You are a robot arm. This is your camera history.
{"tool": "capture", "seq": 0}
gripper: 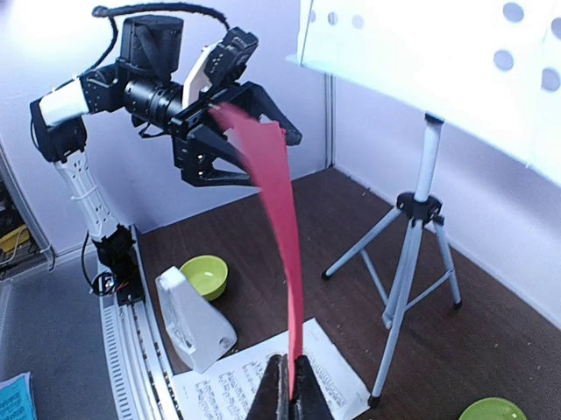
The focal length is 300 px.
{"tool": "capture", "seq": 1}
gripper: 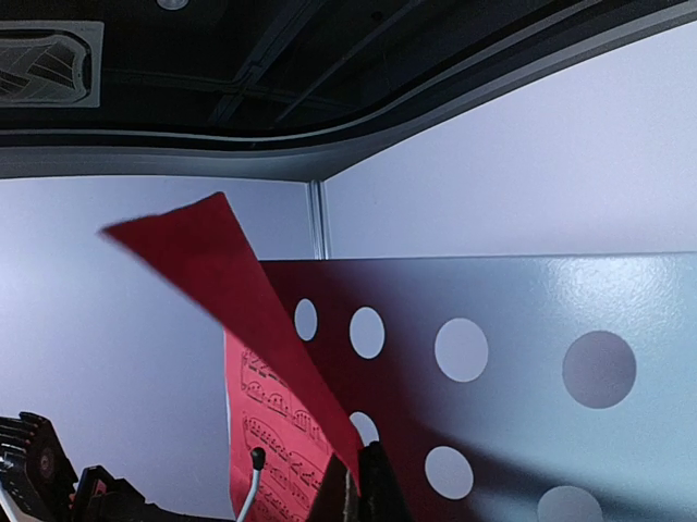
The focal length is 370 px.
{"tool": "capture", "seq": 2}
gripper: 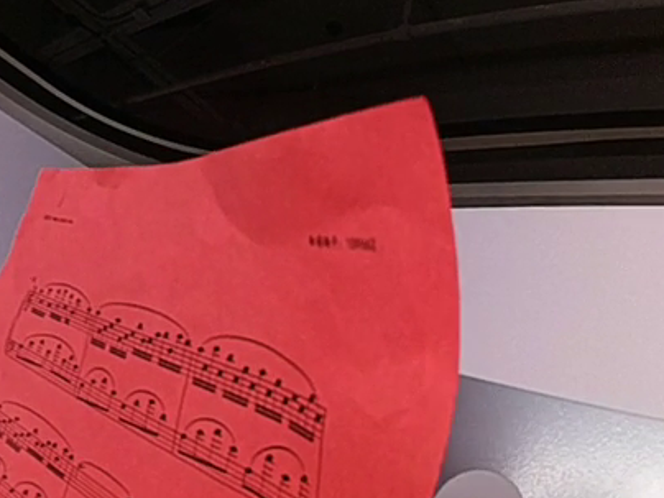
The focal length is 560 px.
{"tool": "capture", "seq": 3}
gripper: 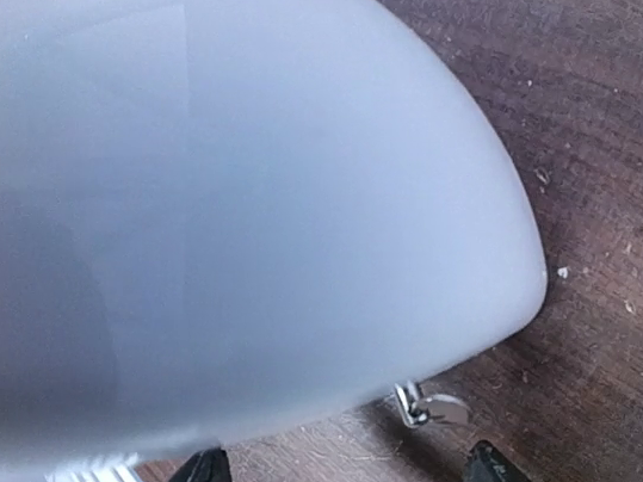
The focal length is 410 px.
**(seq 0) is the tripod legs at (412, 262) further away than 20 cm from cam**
yes

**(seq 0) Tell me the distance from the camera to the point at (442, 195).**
70.6 cm

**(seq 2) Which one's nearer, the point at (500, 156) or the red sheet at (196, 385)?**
the red sheet at (196, 385)

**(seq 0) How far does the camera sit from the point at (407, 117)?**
72.5 cm

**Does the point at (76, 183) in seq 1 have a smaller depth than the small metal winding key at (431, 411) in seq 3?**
no

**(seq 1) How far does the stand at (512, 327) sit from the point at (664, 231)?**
35.6 cm

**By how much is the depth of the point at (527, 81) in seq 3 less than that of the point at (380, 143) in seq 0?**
74.4 cm

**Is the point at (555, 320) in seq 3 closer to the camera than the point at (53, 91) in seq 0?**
yes

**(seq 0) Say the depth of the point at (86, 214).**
52.0 cm

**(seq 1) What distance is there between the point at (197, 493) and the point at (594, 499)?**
78.4 cm

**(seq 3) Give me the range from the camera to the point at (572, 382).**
9.3 cm

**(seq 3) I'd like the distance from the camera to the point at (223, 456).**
9.5 cm

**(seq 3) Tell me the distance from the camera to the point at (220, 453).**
9.2 cm

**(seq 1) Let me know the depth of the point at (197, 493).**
60.8 cm

